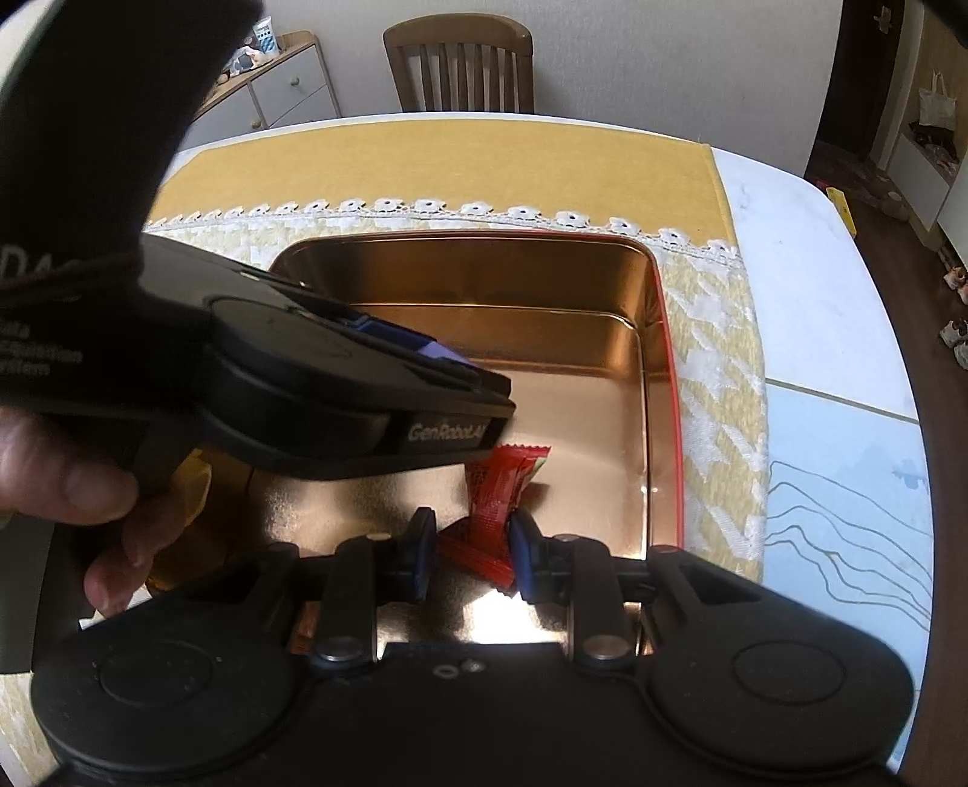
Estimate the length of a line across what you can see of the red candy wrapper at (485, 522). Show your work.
Actual span: about 4.3 cm
Edge pixels: (472, 571), (507, 445)
Span in the image = sqrt((507 - 472)^2 + (571 - 445)^2) = 131 px
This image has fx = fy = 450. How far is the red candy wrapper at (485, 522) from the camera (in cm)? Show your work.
Depth = focal length * actual span / span in the image = 450 * 4.3 / 131 = 14.8 cm
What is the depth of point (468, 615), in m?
0.167
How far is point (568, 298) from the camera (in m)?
0.222
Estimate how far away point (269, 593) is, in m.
0.069
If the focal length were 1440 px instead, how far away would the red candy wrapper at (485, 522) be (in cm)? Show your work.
Depth = focal length * actual span / span in the image = 1440 * 4.3 / 131 = 47.3 cm
